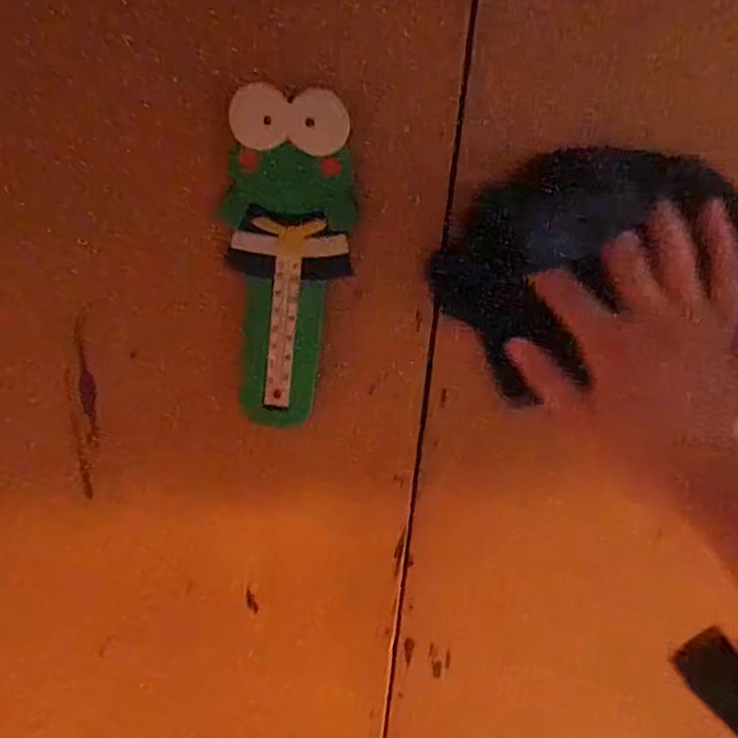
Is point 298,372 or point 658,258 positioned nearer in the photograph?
point 658,258

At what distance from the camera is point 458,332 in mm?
346

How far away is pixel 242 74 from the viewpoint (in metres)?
0.30

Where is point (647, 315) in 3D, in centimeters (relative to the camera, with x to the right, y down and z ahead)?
(13.6, -2.6, 30.9)

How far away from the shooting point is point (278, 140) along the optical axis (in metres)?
0.32

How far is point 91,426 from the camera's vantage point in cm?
37.9

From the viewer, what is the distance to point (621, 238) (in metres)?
0.31

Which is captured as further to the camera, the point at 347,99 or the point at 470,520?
the point at 470,520

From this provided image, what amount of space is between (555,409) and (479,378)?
43 mm

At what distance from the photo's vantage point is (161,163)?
0.29 metres

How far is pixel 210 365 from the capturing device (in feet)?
1.40

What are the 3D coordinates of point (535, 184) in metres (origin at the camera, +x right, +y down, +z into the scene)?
(0.084, -0.093, 0.318)

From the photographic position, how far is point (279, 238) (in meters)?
0.33

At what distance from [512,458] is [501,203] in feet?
0.46

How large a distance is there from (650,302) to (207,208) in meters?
0.22

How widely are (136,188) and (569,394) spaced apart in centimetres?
23.4

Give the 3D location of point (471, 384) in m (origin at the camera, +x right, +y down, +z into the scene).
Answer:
(0.057, 0.009, 0.351)

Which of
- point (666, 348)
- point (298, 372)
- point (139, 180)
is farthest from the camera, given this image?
point (298, 372)

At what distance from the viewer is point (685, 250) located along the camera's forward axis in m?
0.30

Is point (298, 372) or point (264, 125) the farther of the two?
point (298, 372)

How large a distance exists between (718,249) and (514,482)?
15.9 cm

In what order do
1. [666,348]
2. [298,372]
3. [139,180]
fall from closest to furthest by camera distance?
[139,180] < [666,348] < [298,372]

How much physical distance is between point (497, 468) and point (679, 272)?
0.14 m
